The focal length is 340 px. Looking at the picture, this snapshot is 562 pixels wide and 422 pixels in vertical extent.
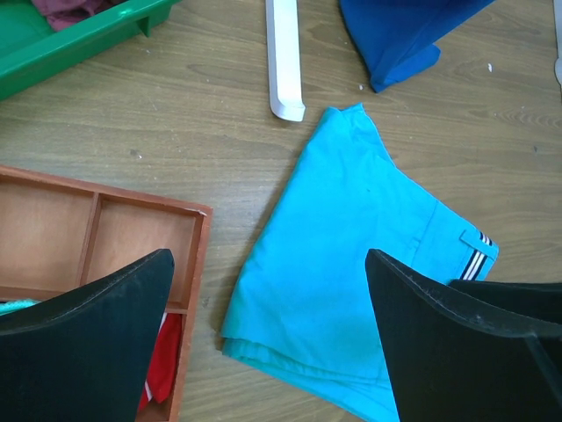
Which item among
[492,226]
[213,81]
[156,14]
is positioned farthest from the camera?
[492,226]

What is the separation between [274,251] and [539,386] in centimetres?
28.5

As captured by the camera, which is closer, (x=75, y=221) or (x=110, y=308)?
(x=110, y=308)

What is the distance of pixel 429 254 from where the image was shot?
41.0 centimetres

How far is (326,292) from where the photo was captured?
0.35 m

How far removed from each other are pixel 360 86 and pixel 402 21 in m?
0.09

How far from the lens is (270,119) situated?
0.37m

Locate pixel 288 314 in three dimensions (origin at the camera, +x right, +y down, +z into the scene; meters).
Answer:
(0.005, 0.096, 0.332)

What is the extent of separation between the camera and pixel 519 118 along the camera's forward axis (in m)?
0.56

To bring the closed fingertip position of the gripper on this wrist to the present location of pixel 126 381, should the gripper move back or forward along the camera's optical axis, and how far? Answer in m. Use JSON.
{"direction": "back", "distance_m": 0.043}

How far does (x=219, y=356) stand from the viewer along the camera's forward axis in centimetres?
33.0

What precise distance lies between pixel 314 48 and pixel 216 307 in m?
0.31

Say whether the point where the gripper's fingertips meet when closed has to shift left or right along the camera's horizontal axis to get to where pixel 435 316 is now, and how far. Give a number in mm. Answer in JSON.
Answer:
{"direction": "right", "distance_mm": 43}

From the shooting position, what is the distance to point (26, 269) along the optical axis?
0.27 metres

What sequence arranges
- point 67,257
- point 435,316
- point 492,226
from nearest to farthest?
point 435,316
point 67,257
point 492,226

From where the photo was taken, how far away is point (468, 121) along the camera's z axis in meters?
0.51

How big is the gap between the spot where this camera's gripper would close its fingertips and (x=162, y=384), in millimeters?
192

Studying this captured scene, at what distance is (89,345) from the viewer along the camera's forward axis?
86 millimetres

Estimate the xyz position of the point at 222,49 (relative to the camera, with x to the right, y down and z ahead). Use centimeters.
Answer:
(-6.4, -17.3, 35.9)

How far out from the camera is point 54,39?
0.787 feet

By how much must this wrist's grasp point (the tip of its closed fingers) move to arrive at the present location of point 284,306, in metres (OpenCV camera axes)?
(0.008, 0.069, 0.183)

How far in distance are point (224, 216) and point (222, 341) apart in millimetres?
121

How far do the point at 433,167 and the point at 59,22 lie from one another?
0.44 m

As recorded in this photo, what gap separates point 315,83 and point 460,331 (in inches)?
14.76

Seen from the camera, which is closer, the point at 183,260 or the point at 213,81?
the point at 183,260

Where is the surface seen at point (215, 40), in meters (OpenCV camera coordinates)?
(-0.071, -0.183, 0.356)

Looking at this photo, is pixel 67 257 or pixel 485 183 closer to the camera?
pixel 67 257
